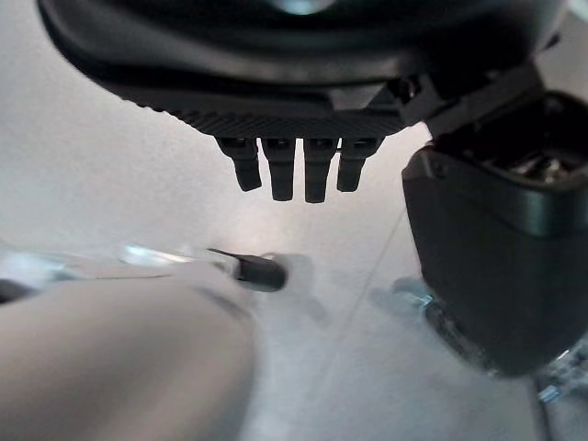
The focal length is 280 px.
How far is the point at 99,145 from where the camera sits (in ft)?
1.932

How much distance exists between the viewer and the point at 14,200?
21.82 inches

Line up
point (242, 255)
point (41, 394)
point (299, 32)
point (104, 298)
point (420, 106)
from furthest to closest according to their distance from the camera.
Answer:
point (242, 255) > point (104, 298) > point (41, 394) > point (420, 106) > point (299, 32)

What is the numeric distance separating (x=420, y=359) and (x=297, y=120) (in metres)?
0.626

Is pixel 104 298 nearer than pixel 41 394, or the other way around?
pixel 41 394

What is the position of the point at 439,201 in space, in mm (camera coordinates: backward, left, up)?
(-88, -42, 9)

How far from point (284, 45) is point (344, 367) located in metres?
0.597

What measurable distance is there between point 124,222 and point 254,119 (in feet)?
2.023

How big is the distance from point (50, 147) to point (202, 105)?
28.90 inches

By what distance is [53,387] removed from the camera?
137 millimetres

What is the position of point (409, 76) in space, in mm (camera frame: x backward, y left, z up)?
(-57, -21, 31)

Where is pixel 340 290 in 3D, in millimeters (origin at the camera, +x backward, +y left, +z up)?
(-568, -69, -126)

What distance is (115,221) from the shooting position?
56.8 cm

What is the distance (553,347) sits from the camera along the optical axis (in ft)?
0.340

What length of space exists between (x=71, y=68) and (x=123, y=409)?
0.768 metres

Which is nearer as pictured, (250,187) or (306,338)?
(250,187)

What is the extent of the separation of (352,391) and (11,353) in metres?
0.543

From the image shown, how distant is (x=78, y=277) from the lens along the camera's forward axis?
0.221 meters

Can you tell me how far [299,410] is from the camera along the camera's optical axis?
53.6cm

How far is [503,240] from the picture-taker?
0.078m

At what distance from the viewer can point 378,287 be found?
0.578m

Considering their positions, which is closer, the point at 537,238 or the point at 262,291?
the point at 537,238

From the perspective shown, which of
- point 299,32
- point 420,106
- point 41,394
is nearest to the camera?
point 299,32
